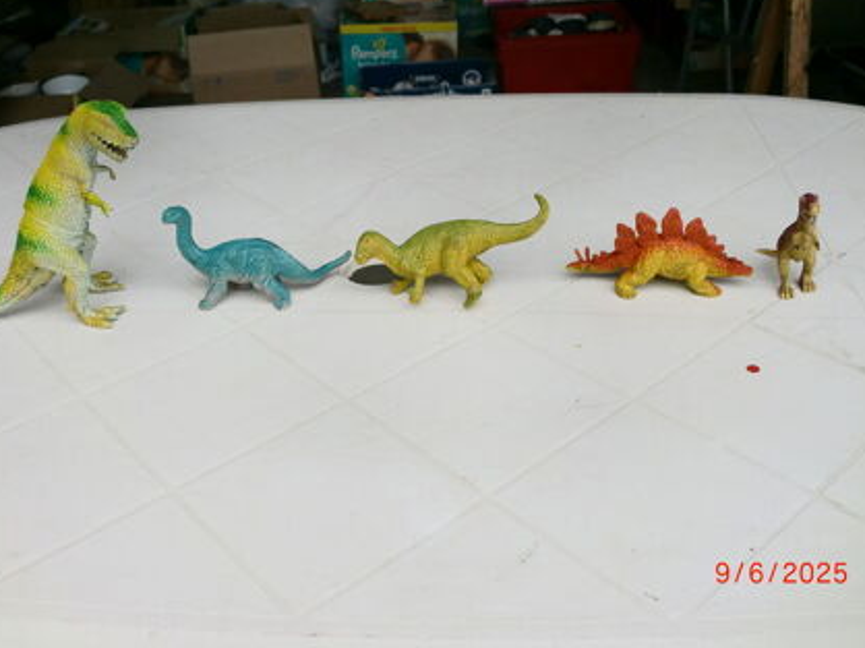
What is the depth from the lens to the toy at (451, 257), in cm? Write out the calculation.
Edges: (352, 260), (549, 218)
True size across the line of sight ≈ 17.7 cm
Apparent size = √((549 - 352)² + (260 - 218)²) = 201 px
Focal length ≈ 1000 px
Distance from the camera = focal length × true size / apparent size = 1000 × 17.7 / 201 = 88.1 cm
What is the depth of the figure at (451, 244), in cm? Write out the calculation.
Edges: (353, 263), (548, 219)
True size across the line of sight ≈ 17.6 cm
Apparent size = √((548 - 353)² + (263 - 219)²) = 200 px
Distance from the camera = focal length × true size / apparent size = 1000 × 17.6 / 200 = 88.0 cm
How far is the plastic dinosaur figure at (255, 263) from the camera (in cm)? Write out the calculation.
Edges: (161, 213), (345, 263)
True size across the line of sight ≈ 17.1 cm
Apparent size = √((345 - 161)² + (263 - 213)²) = 191 px
Distance from the camera = focal length × true size / apparent size = 1000 × 17.1 / 191 = 89.5 cm
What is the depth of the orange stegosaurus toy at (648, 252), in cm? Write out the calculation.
Edges: (568, 269), (750, 266)
True size across the line of sight ≈ 16.0 cm
Apparent size = √((750 - 568)² + (269 - 266)²) = 182 px
Distance from the camera = focal length × true size / apparent size = 1000 × 16.0 / 182 = 87.9 cm
